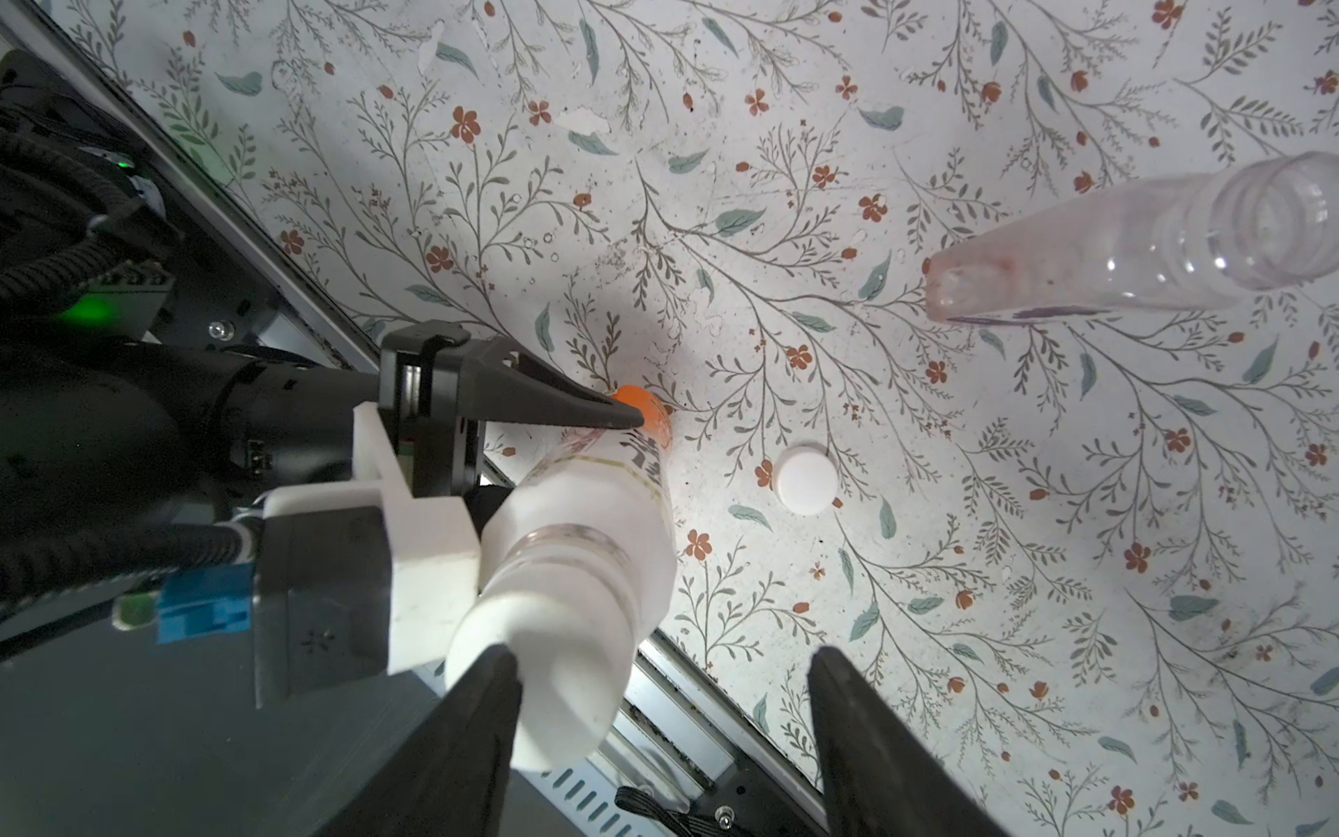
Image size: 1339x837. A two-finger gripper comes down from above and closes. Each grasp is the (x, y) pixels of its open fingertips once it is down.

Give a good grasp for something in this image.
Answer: [[773, 517], [833, 441]]

